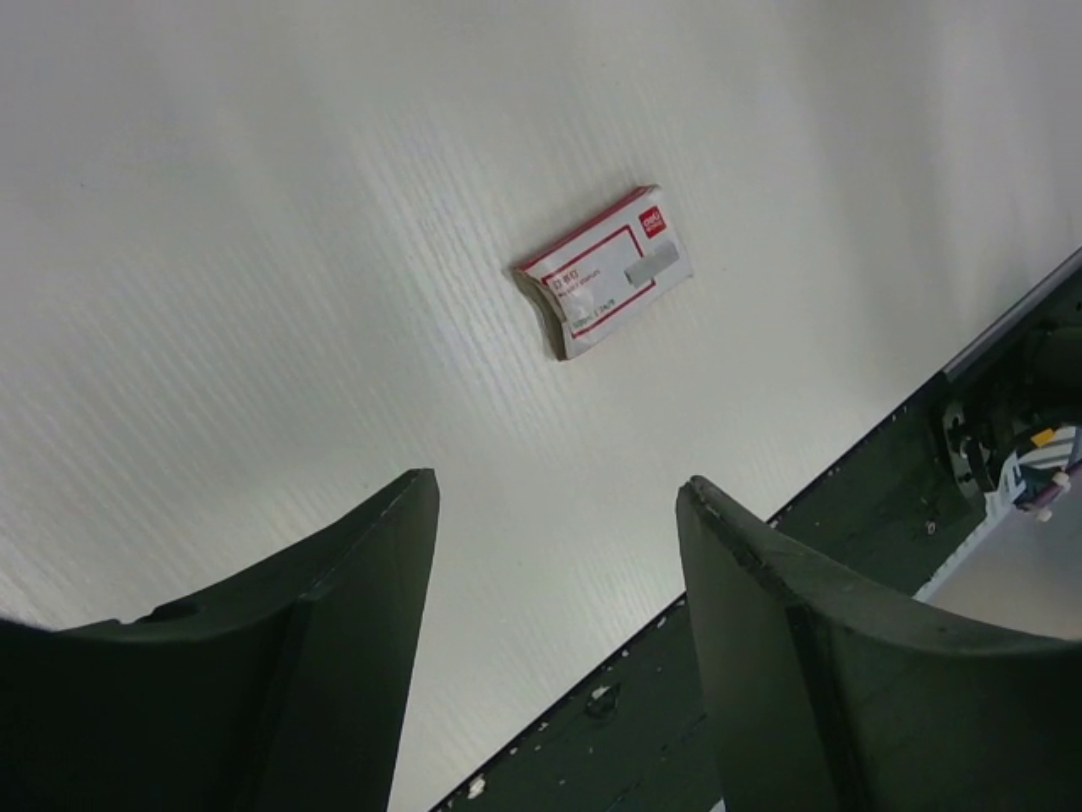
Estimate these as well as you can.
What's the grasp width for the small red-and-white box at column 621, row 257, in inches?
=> 1.6
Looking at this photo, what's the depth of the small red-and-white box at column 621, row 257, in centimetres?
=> 25.2
